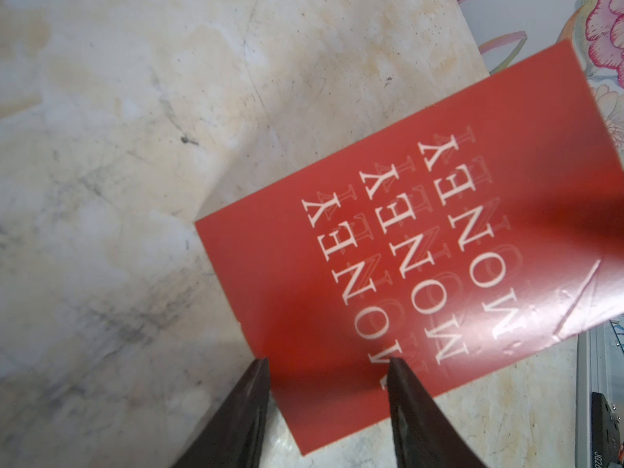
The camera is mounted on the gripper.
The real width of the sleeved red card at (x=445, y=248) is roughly 9.0 cm.
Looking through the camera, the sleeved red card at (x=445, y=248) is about 9.4 cm away.
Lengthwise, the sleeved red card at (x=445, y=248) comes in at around 14.1 cm.
